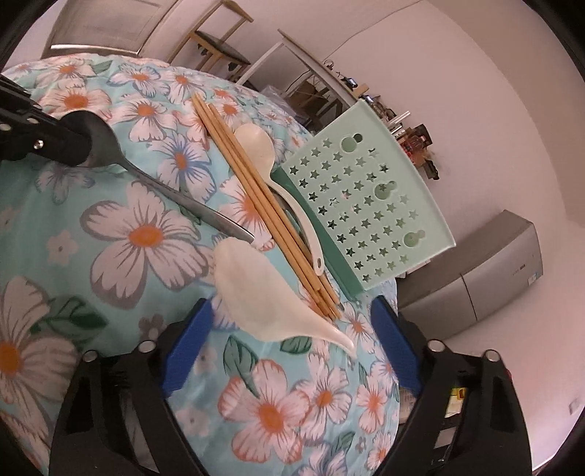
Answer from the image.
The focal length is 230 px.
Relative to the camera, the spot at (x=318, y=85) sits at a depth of 163 centimeters.
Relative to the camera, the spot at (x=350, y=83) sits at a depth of 129 centimeters.
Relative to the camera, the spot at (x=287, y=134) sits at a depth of 36 centimeters.
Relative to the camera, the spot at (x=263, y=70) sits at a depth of 171 centimeters.
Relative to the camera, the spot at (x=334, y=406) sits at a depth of 15 centimeters.
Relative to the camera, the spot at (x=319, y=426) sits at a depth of 13 centimeters.
